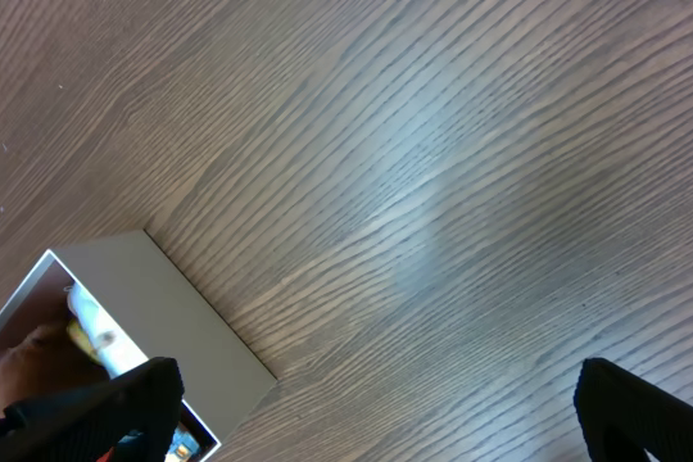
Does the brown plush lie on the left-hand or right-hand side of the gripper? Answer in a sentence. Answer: The brown plush is positioned to the gripper's left.
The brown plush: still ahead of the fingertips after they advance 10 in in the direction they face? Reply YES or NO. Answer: NO
